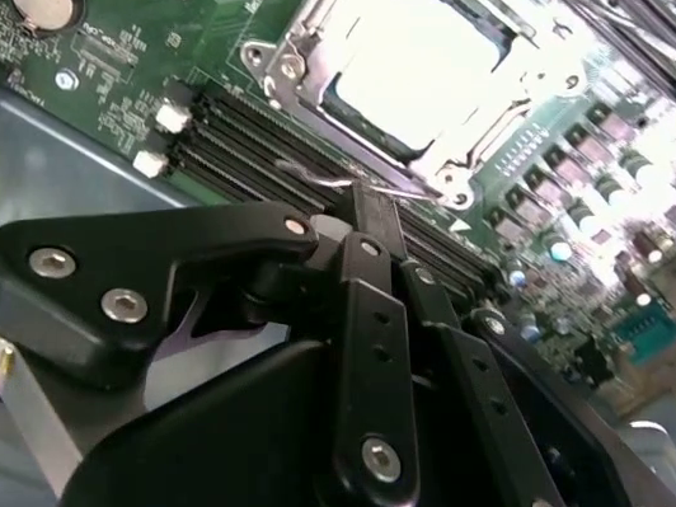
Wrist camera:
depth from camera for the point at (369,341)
About 8.6 cm.
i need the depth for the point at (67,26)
About 16.5 cm.
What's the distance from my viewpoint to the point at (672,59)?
About 16.6 cm.
